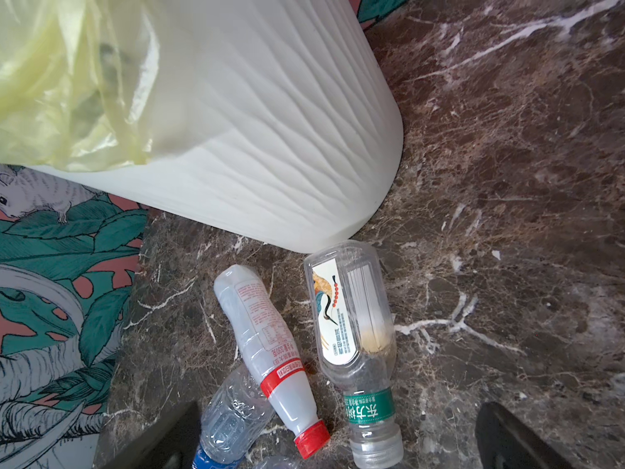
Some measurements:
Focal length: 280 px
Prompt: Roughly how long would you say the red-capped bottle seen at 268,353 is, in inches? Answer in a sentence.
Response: Based on the photo, the length of the red-capped bottle seen at 268,353 is estimated at 7.7 inches.

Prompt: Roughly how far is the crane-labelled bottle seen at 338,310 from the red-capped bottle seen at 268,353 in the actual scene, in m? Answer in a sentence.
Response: A string stretched from the crane-labelled bottle seen at 338,310 to the red-capped bottle seen at 268,353 would measure 0.098 metres.

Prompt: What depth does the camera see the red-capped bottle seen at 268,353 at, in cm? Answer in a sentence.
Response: Relative to the camera, the red-capped bottle seen at 268,353 sits at a depth of 27.4 centimetres.

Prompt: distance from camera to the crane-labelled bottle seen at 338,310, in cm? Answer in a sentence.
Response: Along the camera's viewing axis, the crane-labelled bottle seen at 338,310 is 22.2 centimetres out.

